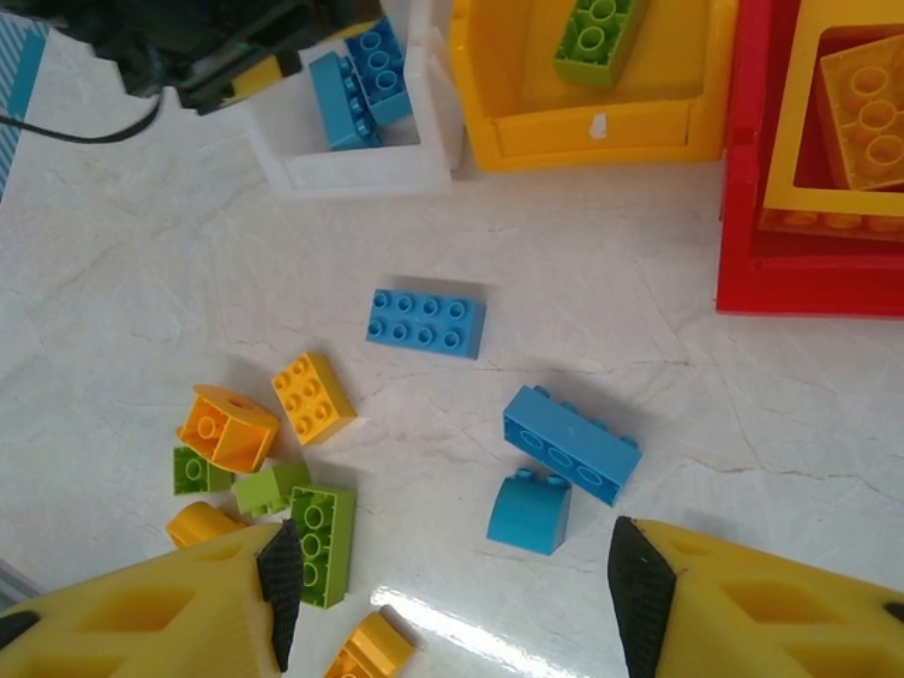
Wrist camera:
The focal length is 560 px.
Does the right side of the frame lie nearer to the yellow lego @ 862,99 than the left side does?
Yes

If some code reports x(the long blue lego @ 571,444) > x(the yellow lego @ 862,99) for this photo, which way across the image, left or right, does its x-axis run?
Left

Should a hand pushing the green lego @ 599,36 toward the gripper rest on its right side, camera's view?
Yes

